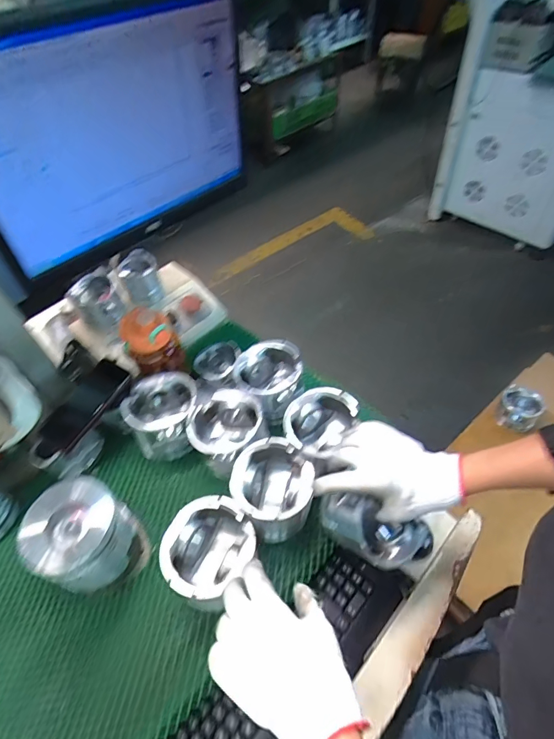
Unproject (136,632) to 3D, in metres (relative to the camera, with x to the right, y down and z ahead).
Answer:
(-0.177, 0.333, 0.529)

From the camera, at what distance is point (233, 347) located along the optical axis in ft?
2.526

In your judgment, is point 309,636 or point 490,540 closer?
point 309,636

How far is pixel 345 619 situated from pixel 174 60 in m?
0.820

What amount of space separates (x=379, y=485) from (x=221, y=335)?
18.69 inches

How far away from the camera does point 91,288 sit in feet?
2.706

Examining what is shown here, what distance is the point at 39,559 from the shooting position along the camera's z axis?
48.5 cm

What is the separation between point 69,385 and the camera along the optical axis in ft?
2.285

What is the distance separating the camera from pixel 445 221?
8.293 feet

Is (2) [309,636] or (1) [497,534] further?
(1) [497,534]

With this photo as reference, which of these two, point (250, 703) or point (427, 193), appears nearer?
point (250, 703)

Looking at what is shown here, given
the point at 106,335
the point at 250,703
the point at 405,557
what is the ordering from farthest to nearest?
the point at 106,335 > the point at 405,557 > the point at 250,703

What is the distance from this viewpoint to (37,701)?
49.9 cm

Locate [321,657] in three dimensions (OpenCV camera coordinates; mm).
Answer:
(38, 246, 357)

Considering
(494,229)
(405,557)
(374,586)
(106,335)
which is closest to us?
(405,557)

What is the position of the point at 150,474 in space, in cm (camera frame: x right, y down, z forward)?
(-20.2, 16.8, 66.7)

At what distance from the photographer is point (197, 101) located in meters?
0.644

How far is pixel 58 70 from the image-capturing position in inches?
19.01

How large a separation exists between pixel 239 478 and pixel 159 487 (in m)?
0.164

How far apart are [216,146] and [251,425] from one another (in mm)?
476

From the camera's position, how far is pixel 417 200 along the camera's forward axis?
2595mm

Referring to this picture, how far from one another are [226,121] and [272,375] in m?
0.433

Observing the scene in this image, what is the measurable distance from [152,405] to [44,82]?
0.452 metres
